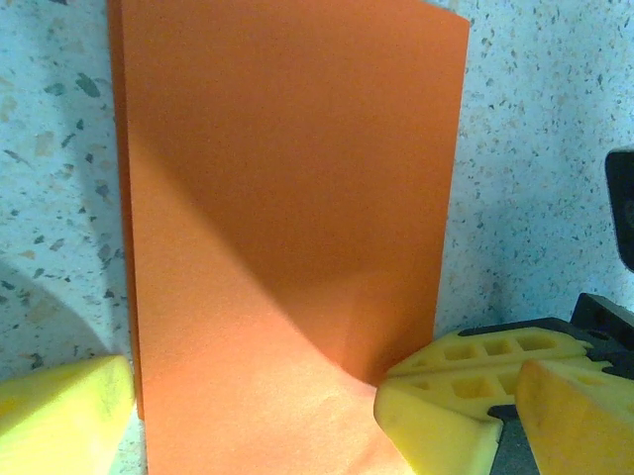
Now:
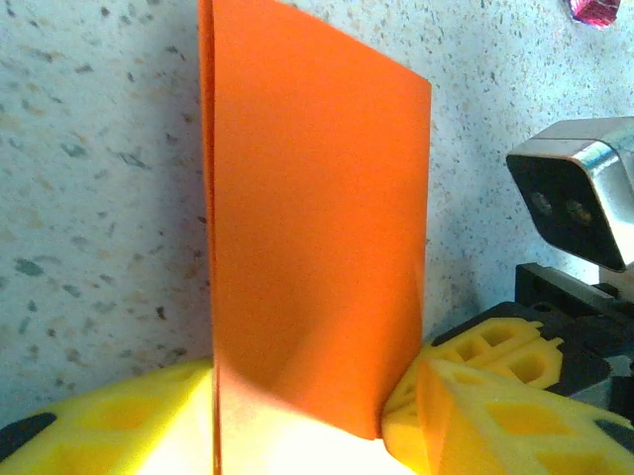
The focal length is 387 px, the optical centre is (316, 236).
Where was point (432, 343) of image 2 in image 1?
[458, 334]
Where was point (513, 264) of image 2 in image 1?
[566, 290]
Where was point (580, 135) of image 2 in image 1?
out of view
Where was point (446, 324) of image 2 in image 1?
[476, 322]
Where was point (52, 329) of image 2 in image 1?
[90, 154]
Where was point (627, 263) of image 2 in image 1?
out of view
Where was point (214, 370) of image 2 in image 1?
on the gripper
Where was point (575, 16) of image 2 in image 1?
out of view
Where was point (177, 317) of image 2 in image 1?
moved
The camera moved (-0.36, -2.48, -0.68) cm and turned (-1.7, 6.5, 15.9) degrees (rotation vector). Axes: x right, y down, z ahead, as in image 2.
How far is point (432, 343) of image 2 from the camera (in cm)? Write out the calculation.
In image 1: (458, 334)
Lens distortion: small
Without the rotation = (458, 334) rotated by (1.7, -6.5, -15.9) degrees = (429, 284)
Parallax in y = 284 - 343 = -59 px
Pixels from centre = 284 - 236 = 48 px
Depth = (focal length * move down - pixels from centre * move ahead) / parallax = (387 * (-2.48) - 48 * (-0.68)) / (-59) = (-959.76 - (-32.64)) / (-59) = -927.12 / (-59) = 15.7 cm
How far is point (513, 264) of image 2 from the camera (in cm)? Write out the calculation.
In image 1: (566, 290)
Lens distortion: small
Without the rotation = (566, 290) rotated by (1.7, -6.5, -15.9) degrees = (511, 215)
Parallax in y = 215 - 264 = -49 px
Pixels from centre = 215 - 236 = -21 px
Depth = (focal length * move down - pixels from centre * move ahead) / parallax = (387 * (-2.48) - (-21) * (-0.68)) / (-49) = (-959.76 - 14.28) / (-49) = -974.04 / (-49) = 19.9 cm
